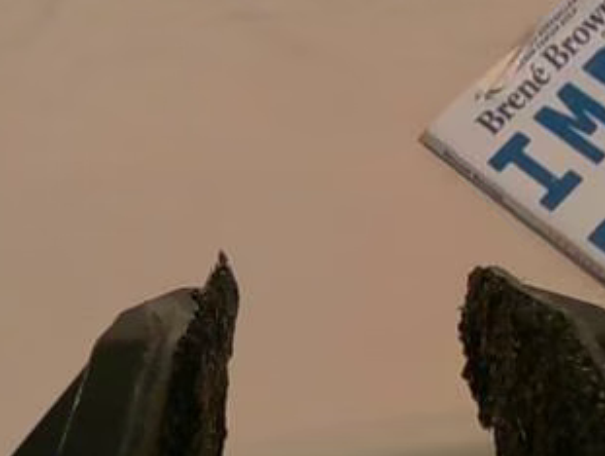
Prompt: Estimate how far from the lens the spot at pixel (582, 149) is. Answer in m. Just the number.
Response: 0.408

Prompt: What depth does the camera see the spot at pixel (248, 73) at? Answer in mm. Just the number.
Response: 445

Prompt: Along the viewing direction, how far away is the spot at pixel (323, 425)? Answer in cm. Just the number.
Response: 35.7

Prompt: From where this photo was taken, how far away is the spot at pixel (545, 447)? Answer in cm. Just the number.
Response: 8.1

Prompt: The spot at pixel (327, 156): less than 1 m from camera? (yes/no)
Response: Yes

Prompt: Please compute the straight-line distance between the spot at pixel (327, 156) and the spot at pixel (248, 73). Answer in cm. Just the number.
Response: 7.1

